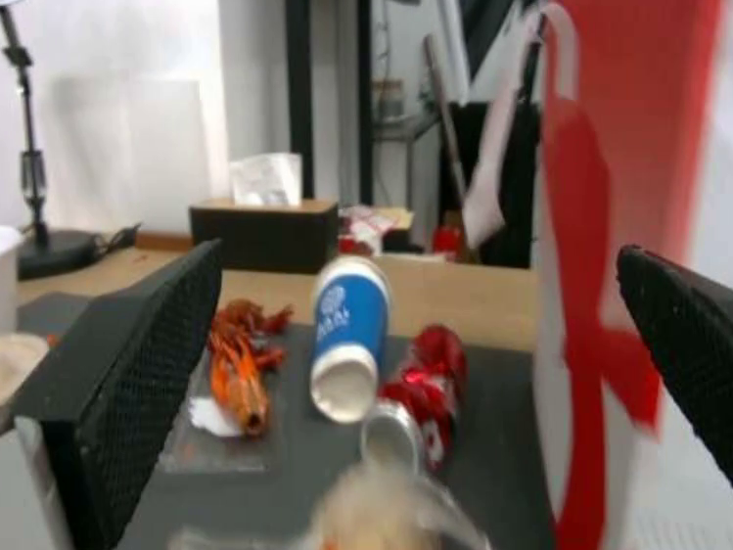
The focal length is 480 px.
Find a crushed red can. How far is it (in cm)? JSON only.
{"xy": [410, 425], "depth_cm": 35.5}
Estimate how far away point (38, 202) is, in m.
0.809
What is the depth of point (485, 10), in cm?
125.3
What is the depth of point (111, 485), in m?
0.079
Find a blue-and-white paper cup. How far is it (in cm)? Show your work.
Location: (351, 295)
Edge pixels: (315, 338), (383, 341)
Size in the image = sqrt((383 - 315)^2 + (341 - 338)^2) = 68 px
Actual size ≈ 6.6 cm
Distance from the camera = focal length * actual size / size in the image = 480 * 6.6 / 68 = 46.6 cm
